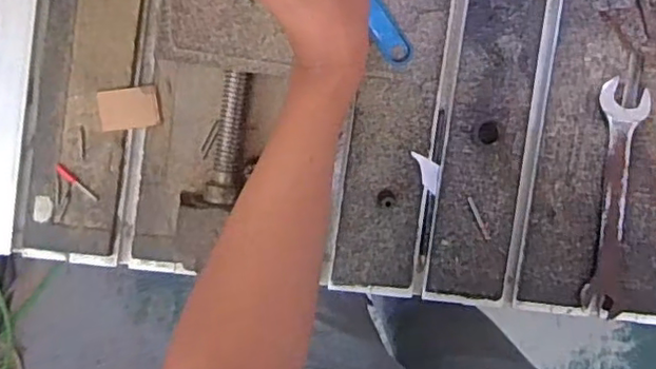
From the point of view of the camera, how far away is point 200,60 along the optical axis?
0.54m

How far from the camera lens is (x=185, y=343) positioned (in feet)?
1.36

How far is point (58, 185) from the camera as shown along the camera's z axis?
0.66 meters

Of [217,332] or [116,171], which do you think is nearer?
[217,332]

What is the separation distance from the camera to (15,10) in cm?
64.0

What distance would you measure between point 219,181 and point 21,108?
23.5cm

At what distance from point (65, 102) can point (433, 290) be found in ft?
1.35

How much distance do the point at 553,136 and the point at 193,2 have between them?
1.253ft

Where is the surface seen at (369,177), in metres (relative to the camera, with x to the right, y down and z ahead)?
(0.045, -0.008, 0.655)

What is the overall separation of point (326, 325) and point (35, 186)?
1.154ft

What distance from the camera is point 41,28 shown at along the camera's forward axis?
640 millimetres

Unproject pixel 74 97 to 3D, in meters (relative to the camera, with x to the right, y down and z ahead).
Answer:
(-0.240, -0.085, 0.643)

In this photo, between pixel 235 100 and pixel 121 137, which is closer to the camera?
pixel 235 100

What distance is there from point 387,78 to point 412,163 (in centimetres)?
9.1

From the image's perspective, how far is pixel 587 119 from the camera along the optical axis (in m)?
0.64

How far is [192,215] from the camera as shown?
0.55 meters

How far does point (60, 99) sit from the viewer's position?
644 mm

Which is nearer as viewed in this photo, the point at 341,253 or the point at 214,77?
the point at 214,77

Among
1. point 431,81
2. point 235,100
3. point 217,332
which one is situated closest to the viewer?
point 217,332

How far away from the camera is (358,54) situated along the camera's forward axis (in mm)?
429

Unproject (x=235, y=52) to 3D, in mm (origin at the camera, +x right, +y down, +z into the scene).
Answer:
(-75, -110, 534)

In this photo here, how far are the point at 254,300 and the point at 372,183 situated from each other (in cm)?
26.3

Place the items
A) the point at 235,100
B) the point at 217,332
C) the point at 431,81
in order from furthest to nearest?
the point at 431,81 > the point at 235,100 > the point at 217,332
